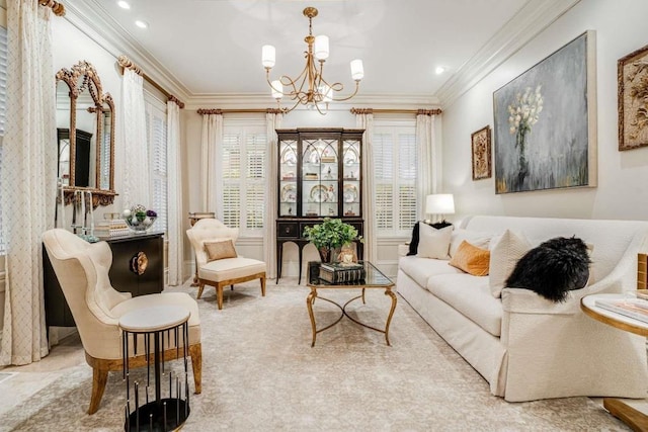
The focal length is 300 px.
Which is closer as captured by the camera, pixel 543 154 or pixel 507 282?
pixel 507 282

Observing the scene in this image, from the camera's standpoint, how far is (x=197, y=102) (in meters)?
4.91

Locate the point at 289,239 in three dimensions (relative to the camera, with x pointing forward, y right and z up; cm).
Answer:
(464, -54, -36)

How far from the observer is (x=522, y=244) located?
2043 mm

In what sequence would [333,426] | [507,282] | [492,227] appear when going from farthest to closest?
[492,227], [507,282], [333,426]

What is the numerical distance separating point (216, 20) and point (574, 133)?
3374 millimetres

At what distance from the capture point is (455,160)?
461 centimetres

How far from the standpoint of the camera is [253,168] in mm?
5043

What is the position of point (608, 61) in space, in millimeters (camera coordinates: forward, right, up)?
(2188, 2065, 1126)

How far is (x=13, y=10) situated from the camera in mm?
2145

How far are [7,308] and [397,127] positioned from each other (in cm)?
503

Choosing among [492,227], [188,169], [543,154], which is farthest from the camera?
[188,169]

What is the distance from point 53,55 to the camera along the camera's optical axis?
8.21 ft

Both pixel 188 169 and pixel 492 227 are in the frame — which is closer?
pixel 492 227

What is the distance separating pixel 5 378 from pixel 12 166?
1.46 metres

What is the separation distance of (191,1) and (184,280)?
368cm

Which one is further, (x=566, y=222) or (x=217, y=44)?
(x=217, y=44)

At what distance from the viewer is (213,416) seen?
1.64m

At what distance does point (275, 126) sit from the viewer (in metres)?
4.93

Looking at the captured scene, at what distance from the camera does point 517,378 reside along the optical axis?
176cm

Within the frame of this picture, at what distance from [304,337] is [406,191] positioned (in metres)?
3.28

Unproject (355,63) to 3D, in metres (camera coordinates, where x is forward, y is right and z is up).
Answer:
(2.66, 0.28, 1.35)

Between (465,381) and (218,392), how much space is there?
158 cm
